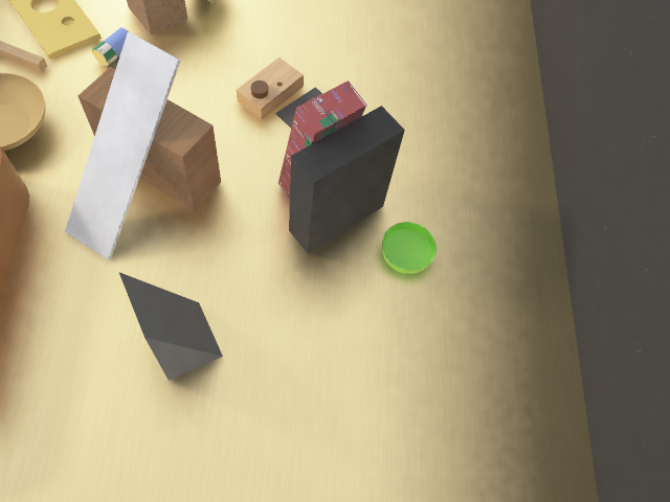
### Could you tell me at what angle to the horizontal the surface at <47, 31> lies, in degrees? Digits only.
0

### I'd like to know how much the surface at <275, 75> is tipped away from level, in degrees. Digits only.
0

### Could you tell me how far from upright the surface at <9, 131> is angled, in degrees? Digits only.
90

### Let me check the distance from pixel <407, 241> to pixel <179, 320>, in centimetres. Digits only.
27.7

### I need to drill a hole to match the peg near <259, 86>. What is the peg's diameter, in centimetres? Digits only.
2.2

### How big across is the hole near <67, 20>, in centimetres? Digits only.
1.7

